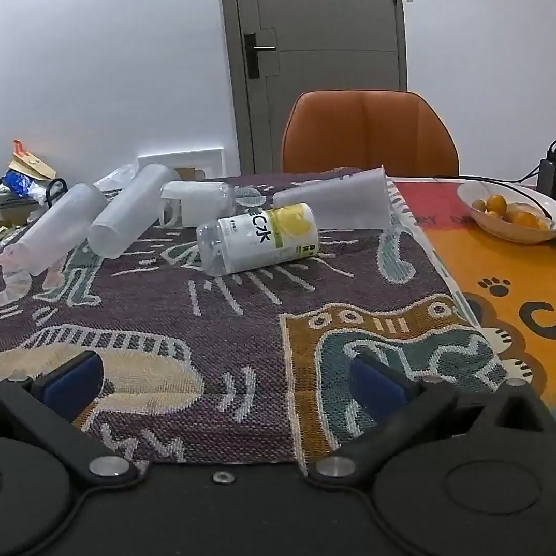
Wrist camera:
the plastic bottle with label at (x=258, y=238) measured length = 0.129 metres.
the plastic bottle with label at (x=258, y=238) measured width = 0.063 metres.
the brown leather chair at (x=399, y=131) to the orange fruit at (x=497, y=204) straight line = 0.486 metres.
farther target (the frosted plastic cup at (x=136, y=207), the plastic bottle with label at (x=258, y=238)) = The frosted plastic cup.
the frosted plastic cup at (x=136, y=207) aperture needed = 0.064 metres.
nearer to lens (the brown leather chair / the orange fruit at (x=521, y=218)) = The orange fruit.
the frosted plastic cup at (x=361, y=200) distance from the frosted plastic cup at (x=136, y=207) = 0.295 metres.
